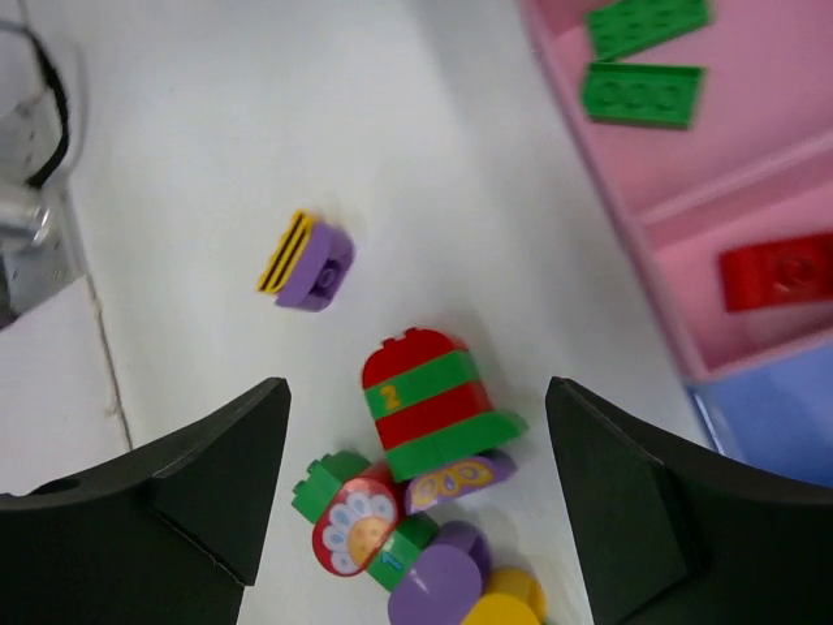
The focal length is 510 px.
Input: From this photo, how wide is the purple-and-yellow brick at [310, 264]? (Unit: centimetres)
Output: The real width of the purple-and-yellow brick at [310, 264] is roughly 4.9 centimetres.
